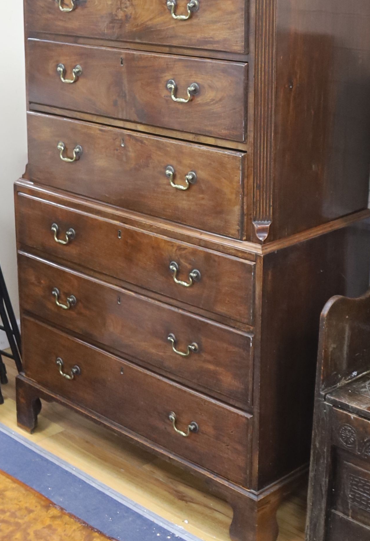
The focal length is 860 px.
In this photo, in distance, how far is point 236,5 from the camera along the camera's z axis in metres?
1.96

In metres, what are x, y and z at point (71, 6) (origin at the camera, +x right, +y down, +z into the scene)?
(-0.32, -0.74, 2.38)

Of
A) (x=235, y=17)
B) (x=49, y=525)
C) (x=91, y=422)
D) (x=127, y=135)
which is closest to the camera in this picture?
(x=49, y=525)

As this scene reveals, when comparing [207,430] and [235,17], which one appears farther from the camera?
[207,430]

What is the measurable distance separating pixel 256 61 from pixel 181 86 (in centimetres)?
25

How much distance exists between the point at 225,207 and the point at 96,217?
50cm

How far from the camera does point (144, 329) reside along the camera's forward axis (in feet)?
7.98

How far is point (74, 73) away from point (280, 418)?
112 centimetres

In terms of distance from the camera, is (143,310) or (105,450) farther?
(105,450)

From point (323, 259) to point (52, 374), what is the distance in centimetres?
104

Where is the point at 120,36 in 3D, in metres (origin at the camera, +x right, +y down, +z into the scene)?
(-0.17, -0.62, 2.26)

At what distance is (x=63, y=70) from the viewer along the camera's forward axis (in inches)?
96.8

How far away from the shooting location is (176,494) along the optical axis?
2.64 m

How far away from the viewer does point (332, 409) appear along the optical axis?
7.00ft

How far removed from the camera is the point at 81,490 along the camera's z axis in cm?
265

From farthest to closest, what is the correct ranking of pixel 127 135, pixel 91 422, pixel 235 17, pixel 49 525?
pixel 91 422, pixel 127 135, pixel 235 17, pixel 49 525

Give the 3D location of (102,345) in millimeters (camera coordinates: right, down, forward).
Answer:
(-250, 225, 2604)

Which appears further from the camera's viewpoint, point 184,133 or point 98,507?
point 98,507

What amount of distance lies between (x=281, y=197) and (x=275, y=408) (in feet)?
1.84

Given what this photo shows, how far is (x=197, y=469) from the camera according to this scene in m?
2.39

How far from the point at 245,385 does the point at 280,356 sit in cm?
12

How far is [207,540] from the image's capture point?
95.7 inches

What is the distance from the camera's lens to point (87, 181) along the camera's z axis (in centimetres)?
250
